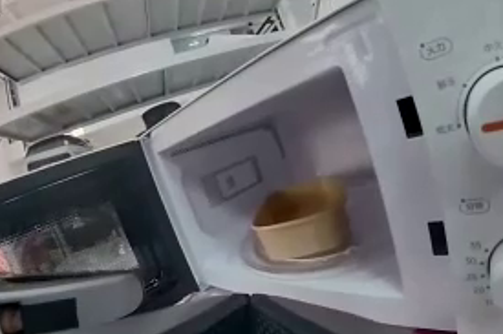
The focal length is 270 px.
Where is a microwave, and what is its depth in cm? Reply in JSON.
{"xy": [449, 95], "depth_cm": 10.3}
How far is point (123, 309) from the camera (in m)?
0.144
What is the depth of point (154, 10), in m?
1.377
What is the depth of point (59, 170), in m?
0.296
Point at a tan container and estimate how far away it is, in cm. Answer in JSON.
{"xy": [302, 221], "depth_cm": 27.6}
